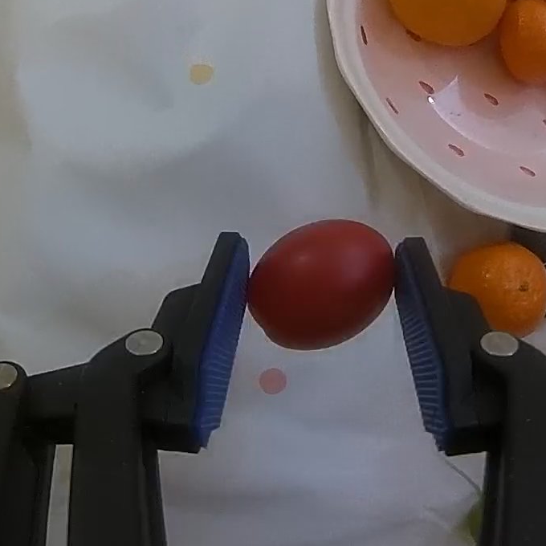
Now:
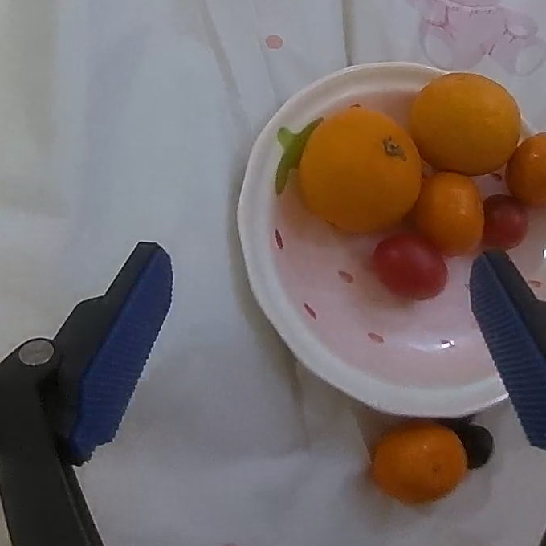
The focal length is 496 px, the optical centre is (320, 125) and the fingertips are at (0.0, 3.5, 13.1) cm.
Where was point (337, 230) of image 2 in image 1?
[419, 42]
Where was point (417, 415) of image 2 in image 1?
[503, 220]
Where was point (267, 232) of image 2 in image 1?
[354, 23]
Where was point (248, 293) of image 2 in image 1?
[332, 73]
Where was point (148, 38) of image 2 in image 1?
out of view
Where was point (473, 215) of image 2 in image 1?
out of view
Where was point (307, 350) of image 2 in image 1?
[394, 135]
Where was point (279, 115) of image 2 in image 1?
out of view
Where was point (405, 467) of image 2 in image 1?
[489, 280]
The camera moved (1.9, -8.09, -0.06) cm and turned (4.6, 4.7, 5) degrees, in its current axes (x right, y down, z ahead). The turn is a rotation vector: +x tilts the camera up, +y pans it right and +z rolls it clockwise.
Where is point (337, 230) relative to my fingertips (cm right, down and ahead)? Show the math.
Match in image 1: (419, 42)
Lens distortion: small
With the camera's turn undone = (419, 42) rotated by (-4.6, -4.7, -5) degrees = (371, 77)
Disparity in y = 77 - 230 = -153 px
Pixels from centre = 77 - 125 = -48 px
Depth = (focal length × move down - pixels from centre × move ahead) / disparity = (496 × (-8.09) - (-48) × (-0.06)) / (-153) = (-4012.64 - 2.88) / (-153) = -4015.52 / (-153) = 26.2 cm
Right of the camera = (x - centre x) × depth / focal length = (337 - 320) × 26.2 / 496 = 0.9 cm
Down from the camera = (y - centre y) × depth / focal length = (230 - 125) × 26.2 / 496 = 5.5 cm
Offset = (right, down, depth) - fingertips = (0.9, 5.5, 26.2) - (0.0, 3.5, 13.1) = (0.9, 2.0, 13.1) cm
If I closed now, would that point be between the fingertips? no
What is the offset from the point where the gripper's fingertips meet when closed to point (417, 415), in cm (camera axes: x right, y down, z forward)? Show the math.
Match in image 1: (503, 220)
Lens distortion: too large to triangulate
Depth by eye ≈ 18.9 cm
Right of the camera ≈ 4.3 cm
Down from the camera ≈ 12.8 cm
Offset = (right, down, depth) - fingertips = (4.3, 12.8, 18.9) - (0.0, 3.5, 13.1) = (4.3, 9.3, 5.8) cm
If I closed now, would that point be between the fingertips? no
